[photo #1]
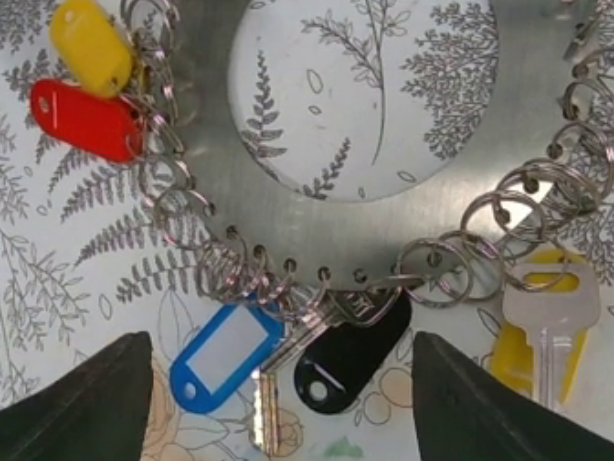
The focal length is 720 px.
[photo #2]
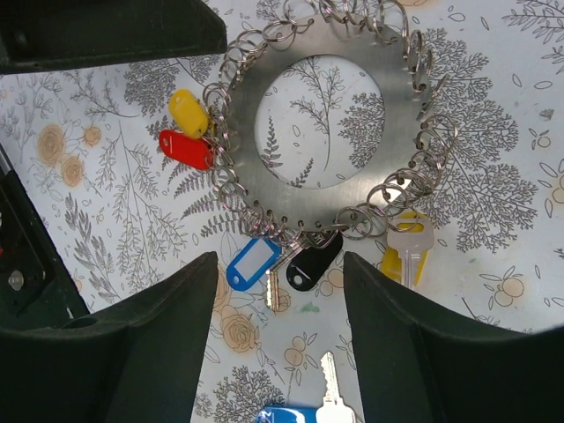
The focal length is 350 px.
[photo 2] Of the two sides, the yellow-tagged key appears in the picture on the left.
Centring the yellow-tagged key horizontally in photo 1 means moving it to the right.
